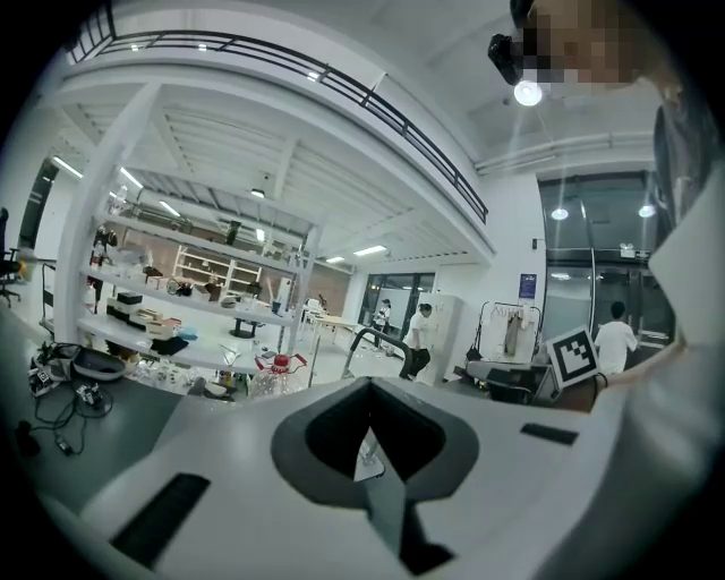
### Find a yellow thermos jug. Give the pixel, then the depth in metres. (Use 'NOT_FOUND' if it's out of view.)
NOT_FOUND

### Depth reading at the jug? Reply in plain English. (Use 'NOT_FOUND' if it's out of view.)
The jug is at a depth of 0.62 m.

